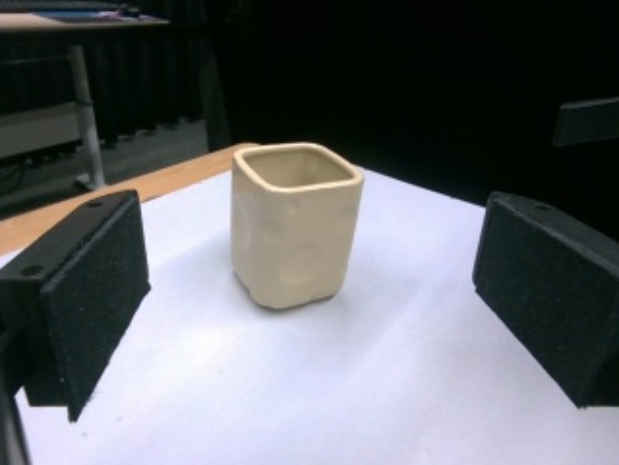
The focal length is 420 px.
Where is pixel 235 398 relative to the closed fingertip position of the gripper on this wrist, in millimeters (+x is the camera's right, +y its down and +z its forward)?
(-49, 102, 148)

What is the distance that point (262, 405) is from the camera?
258 mm

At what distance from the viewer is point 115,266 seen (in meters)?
0.084

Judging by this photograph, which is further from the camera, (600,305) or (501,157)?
(501,157)

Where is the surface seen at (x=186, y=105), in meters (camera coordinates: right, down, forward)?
(-0.796, -0.821, 2.671)

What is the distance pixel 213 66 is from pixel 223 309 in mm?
1362

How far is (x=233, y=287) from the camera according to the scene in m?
0.353

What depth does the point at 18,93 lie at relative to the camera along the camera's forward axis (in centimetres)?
178.1

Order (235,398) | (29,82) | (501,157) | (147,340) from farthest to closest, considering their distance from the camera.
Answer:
(29,82), (501,157), (147,340), (235,398)

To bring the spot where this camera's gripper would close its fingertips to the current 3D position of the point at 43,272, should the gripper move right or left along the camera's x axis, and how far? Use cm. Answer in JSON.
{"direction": "left", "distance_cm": 4.4}

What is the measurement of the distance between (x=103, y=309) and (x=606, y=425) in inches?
12.49

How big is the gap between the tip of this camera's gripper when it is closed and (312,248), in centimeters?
19.4

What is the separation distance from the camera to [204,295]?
33.9 cm

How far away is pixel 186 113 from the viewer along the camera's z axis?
269.3cm

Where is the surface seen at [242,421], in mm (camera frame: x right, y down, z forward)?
(-40, 112, 247)

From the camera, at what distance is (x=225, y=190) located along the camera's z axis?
20.07 inches

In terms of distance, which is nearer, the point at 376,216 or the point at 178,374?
the point at 178,374

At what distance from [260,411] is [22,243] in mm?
312

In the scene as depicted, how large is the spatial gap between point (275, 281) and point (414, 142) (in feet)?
2.457

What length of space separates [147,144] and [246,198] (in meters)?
2.345

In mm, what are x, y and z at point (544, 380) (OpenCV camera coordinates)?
(163, 103, 301)

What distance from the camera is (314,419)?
25.5cm

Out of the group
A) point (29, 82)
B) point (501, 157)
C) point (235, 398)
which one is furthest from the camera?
point (29, 82)

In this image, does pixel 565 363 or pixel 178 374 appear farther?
pixel 178 374

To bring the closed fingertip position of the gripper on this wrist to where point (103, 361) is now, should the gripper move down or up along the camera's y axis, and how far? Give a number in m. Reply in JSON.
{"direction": "down", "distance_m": 0.023}

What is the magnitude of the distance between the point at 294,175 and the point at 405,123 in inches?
27.31

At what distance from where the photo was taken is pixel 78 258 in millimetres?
70
